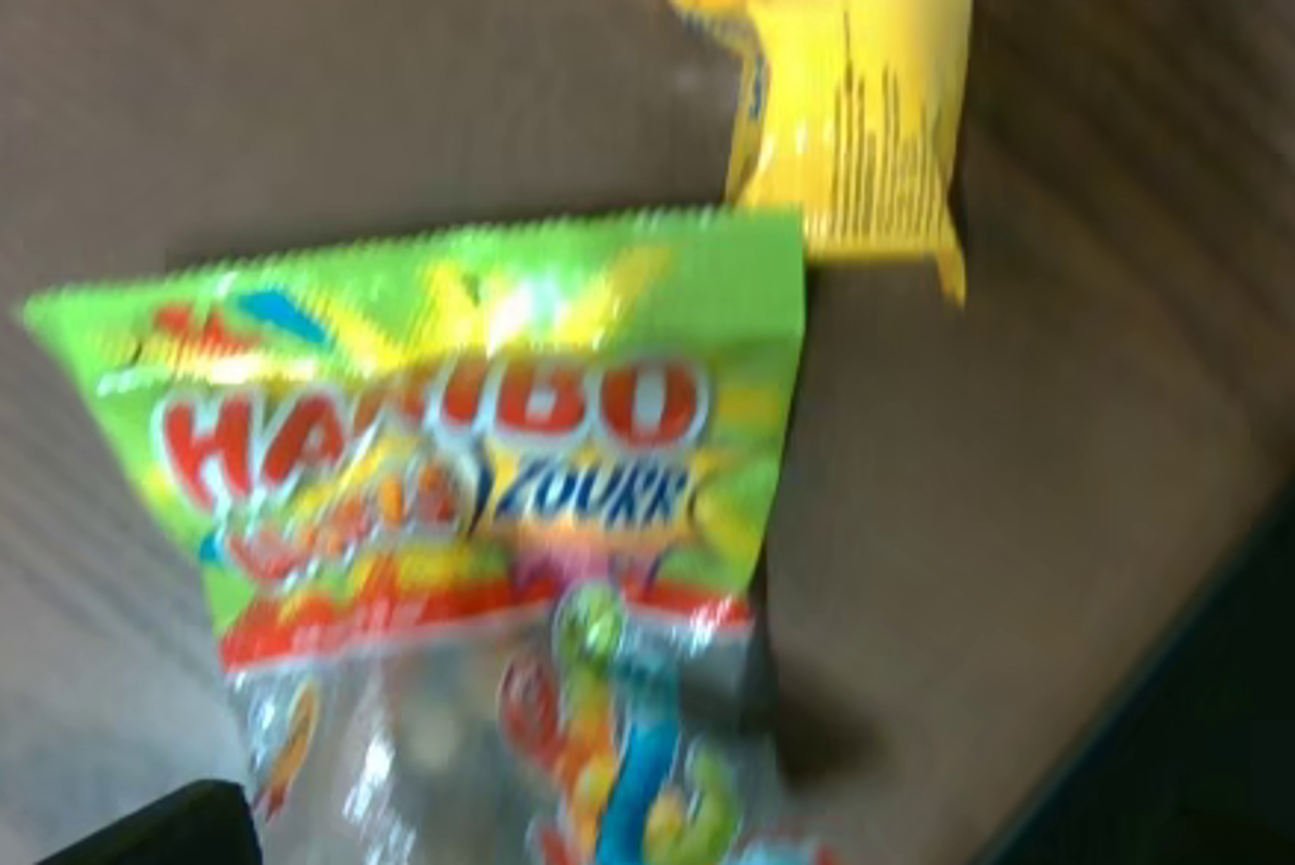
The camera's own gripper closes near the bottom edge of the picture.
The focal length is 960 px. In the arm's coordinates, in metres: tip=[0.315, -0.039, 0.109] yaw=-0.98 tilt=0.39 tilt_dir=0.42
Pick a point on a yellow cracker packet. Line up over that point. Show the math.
Yellow cracker packet: at (845, 33)
Where the gripper would land: (651, 626)
Offset right in the picture ≈ 0.032 m
Offset up in the picture ≈ 0.111 m
Picture right, in the arm's axes = (cos(yaw), sin(yaw)) = (cos(-0.98), sin(-0.98)) = (0.557, -0.830)
Picture up, in the arm's axes = (-sin(yaw), cos(yaw)) = (0.830, 0.557)
Move = offset right · picture right + offset up · picture up = 0.032 · (0.557, -0.830) + 0.111 · (0.830, 0.557) = (0.110, 0.035) m
Target = tip + move = (0.315, -0.039) + (0.110, 0.035) = (0.425, -0.004) m
Distance to move = √(0.110² + 0.035²) = 0.115 m
Lined up before the move (within 0.02 m)? 0.115 ≥ 0.02, so no
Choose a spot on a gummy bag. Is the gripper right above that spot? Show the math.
Gummy bag: at (443, 426)
Where the gripper would land: (651, 626)
Offset right in the picture ≈ -0.040 m
Offset up in the picture ≈ 0.040 m
Picture right, in the arm's axes = (cos(yaw), sin(yaw)) = (cos(-0.98), sin(-0.98)) = (0.557, -0.830)
Picture up, in the arm's axes = (-sin(yaw), cos(yaw)) = (0.830, 0.557)
Move = offset right · picture right + offset up · picture up = -0.040 · (0.557, -0.830) + 0.040 · (0.830, 0.557) = (0.011, 0.055) m
Target = tip + move = (0.315, -0.039) + (0.011, 0.055) = (0.326, 0.016) m
Distance to move = √(0.011² + 0.055²) = 0.056 m
Lined up (within 0.02 m)? 0.056 ≥ 0.02, so no
